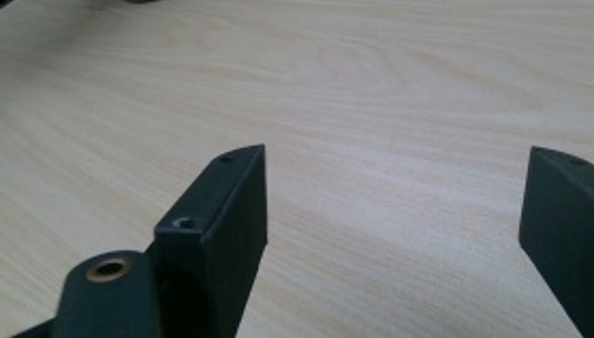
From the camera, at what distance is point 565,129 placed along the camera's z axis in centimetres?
15.3

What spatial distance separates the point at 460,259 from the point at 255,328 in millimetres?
69

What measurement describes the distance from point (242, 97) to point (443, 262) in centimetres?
14.0

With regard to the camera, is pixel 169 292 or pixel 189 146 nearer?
pixel 169 292

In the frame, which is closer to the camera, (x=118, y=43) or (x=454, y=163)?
(x=454, y=163)

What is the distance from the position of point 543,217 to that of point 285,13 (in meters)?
0.230

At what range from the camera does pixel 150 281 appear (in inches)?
2.59

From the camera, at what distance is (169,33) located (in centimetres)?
32.7

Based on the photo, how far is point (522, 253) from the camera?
0.133 metres

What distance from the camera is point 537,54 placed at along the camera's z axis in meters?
0.181

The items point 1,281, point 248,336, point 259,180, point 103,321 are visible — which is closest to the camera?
point 103,321

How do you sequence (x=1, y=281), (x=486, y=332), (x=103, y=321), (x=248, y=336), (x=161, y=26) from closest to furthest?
1. (x=103, y=321)
2. (x=486, y=332)
3. (x=248, y=336)
4. (x=1, y=281)
5. (x=161, y=26)

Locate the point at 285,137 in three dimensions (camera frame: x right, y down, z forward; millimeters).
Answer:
(-5, -14, 209)

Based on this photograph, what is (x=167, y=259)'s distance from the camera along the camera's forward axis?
71mm

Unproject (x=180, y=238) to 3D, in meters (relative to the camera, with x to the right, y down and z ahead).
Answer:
(-0.016, 0.010, 0.069)

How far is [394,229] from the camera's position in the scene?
15.6 cm

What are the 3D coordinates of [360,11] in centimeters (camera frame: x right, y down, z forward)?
(3.5, -8.8, 25.3)

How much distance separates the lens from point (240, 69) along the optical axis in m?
0.262

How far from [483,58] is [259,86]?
0.369 ft

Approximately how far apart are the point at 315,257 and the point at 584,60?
129mm

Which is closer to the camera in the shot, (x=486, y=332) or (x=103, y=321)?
(x=103, y=321)

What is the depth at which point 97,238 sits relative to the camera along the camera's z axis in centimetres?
21.4

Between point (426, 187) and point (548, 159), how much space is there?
0.255 ft
